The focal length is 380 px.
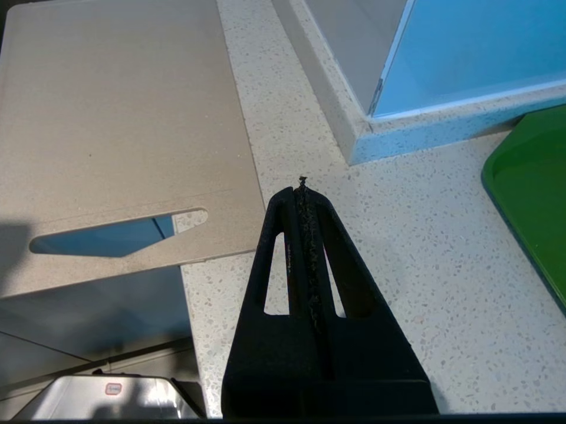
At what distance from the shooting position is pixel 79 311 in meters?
0.634

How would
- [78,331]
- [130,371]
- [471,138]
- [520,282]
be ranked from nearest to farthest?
[520,282], [471,138], [78,331], [130,371]

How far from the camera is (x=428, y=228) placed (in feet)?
1.113

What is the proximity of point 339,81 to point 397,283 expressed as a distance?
18.9 centimetres

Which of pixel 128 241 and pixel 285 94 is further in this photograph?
pixel 285 94

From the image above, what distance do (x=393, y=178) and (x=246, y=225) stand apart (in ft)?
0.479

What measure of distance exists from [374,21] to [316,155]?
0.415 ft

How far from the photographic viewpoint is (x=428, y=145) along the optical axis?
373mm

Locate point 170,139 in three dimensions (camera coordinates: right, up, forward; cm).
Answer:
(-11.1, 7.1, 36.6)

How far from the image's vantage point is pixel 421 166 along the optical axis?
0.369m

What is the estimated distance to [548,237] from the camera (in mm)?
340

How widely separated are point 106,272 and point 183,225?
7.3cm

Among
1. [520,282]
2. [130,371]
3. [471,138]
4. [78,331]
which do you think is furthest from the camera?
[130,371]

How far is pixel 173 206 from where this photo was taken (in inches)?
13.08

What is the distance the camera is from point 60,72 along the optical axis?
0.401 metres

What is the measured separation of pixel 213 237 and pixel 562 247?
299 millimetres

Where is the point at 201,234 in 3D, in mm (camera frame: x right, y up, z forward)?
(-70, -19, 322)

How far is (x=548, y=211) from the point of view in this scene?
352 millimetres

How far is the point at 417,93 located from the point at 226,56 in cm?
21.9

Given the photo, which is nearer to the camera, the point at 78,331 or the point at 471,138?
the point at 471,138

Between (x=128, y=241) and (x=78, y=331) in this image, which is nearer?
(x=128, y=241)

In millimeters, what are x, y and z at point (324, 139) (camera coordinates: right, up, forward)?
(40, 71, 379)

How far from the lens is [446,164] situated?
0.372 m
